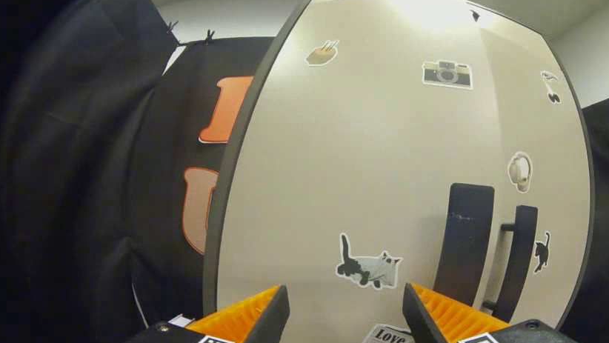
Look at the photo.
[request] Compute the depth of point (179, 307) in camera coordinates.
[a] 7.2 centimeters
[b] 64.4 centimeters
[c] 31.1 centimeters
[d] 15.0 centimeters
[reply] b
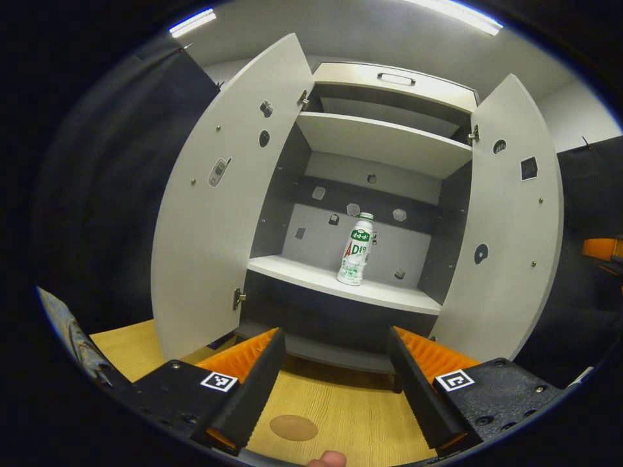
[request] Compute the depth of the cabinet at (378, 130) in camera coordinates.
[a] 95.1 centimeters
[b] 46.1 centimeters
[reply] b
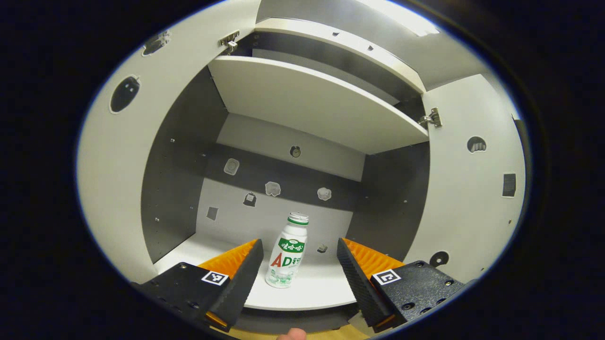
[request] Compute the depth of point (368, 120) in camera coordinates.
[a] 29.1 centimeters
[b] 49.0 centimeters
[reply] a
